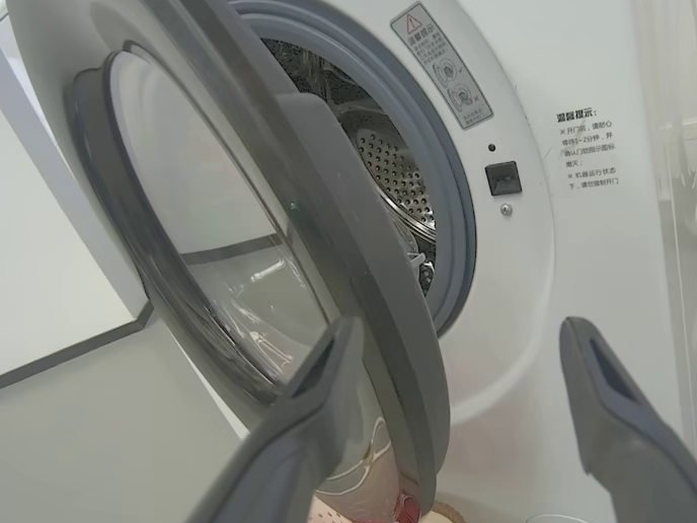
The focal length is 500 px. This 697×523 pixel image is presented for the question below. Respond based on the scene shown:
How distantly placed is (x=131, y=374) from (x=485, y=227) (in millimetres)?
1311

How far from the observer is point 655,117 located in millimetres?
237

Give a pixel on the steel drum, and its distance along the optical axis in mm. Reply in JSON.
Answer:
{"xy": [392, 175], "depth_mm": 400}

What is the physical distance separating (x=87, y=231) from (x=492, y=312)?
1556mm

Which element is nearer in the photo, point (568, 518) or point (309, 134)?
point (309, 134)

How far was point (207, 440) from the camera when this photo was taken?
3.287ft

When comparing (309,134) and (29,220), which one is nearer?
(309,134)

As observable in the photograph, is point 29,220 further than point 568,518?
Yes

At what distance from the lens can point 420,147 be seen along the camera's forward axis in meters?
0.328

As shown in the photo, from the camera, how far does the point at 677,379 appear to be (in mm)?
288

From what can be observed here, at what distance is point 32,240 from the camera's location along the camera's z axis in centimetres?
164.6

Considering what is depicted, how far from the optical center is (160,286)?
530mm

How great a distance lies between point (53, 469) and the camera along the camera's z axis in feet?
3.741

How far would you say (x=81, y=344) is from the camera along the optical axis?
177.0 cm

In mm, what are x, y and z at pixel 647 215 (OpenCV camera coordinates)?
(165, -25, 249)

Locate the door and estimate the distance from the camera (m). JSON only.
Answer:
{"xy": [364, 222], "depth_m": 0.189}

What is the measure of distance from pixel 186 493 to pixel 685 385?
2.667 ft

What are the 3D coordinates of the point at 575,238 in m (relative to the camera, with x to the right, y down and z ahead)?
(0.137, -0.014, 0.282)

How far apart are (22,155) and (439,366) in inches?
65.96
